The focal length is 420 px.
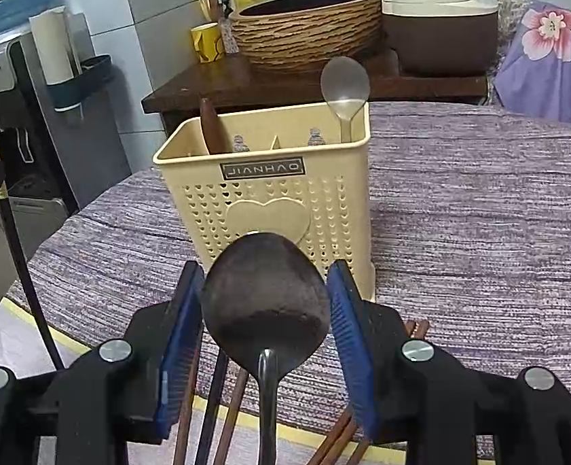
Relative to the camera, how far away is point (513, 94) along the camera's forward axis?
0.669 m

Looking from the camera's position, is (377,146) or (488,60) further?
(488,60)

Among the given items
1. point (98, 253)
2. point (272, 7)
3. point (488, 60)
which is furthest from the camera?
point (272, 7)

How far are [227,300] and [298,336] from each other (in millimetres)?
21

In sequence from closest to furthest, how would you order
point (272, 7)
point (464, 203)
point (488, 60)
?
point (464, 203) < point (488, 60) < point (272, 7)

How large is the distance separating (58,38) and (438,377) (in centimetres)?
95.1

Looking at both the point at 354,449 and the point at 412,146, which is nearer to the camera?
the point at 354,449

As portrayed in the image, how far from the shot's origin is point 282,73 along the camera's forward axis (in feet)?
2.874

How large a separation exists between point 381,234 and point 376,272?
0.165 ft

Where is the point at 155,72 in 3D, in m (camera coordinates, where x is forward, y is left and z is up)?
(0.990, 0.340, 0.409)

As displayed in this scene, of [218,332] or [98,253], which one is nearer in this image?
[218,332]

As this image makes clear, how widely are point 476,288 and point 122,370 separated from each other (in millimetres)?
311

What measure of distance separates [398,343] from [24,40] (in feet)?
3.210

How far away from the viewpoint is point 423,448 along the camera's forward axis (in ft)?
0.195

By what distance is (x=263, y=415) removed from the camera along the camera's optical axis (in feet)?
0.352

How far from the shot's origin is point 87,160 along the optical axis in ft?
3.294

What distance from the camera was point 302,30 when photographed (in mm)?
770

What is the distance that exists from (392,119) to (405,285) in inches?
13.03

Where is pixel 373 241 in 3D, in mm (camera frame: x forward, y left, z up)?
(395, -84, -10)

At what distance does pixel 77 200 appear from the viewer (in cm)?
98.3

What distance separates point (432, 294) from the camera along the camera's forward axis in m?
0.329

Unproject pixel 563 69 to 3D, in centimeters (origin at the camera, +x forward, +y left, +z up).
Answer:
(59.5, -51.7, 27.3)

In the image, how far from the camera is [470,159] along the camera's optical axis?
18.45 inches
